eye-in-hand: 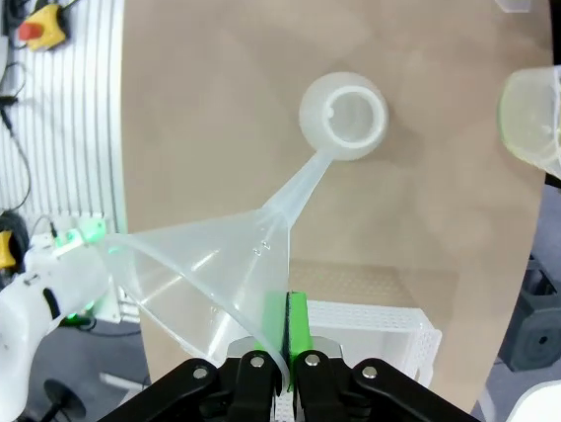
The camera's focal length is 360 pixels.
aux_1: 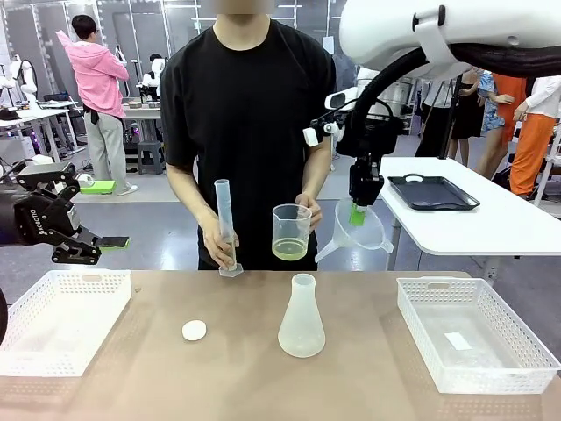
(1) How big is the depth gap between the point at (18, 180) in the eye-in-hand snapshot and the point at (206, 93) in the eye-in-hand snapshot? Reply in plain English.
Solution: Relative to the point at (206, 93) in the eye-in-hand snapshot, the point at (18, 180) in the eye-in-hand snapshot is further back by 9.0 inches.
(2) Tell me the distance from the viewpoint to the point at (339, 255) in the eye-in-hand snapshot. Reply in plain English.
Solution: Measured from the camera, the point at (339, 255) in the eye-in-hand snapshot is 18.3 inches away.
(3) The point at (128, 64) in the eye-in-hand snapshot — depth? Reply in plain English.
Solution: The camera depth at the point at (128, 64) in the eye-in-hand snapshot is 17.0 inches.
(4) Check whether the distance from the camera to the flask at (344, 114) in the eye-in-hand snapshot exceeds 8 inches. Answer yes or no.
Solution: Yes
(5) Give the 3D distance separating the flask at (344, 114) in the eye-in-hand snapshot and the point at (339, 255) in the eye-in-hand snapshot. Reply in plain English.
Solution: The 3D distance between the flask at (344, 114) in the eye-in-hand snapshot and the point at (339, 255) in the eye-in-hand snapshot comes to 9.6 inches.
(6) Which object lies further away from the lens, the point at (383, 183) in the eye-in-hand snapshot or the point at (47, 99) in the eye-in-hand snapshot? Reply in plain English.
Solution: Measured from the camera, the farther of the point at (383, 183) in the eye-in-hand snapshot and the point at (47, 99) in the eye-in-hand snapshot is the point at (47, 99) in the eye-in-hand snapshot.
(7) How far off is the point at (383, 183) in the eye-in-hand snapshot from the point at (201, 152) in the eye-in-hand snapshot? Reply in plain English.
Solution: The point at (201, 152) in the eye-in-hand snapshot and the point at (383, 183) in the eye-in-hand snapshot sit about 9.2 inches from each other.
